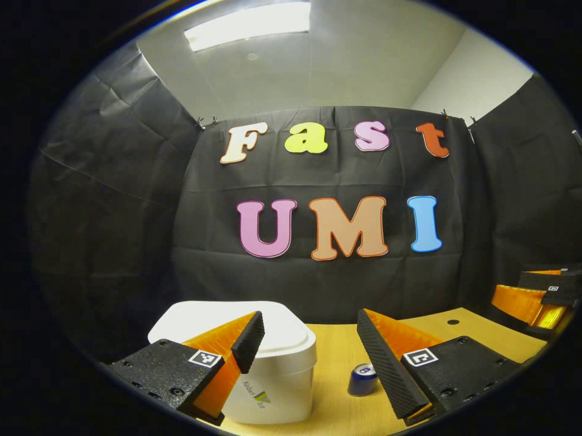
closer one (pixel 225,225, the wooden desktop located at 337,356): The wooden desktop located at 337,356.
est. distance the wooden desktop located at 337,356 to pixel 272,127: 1.200 m.
pixel 314,111 observed depth: 0.931 m.
range to pixel 328,264: 0.752 m.
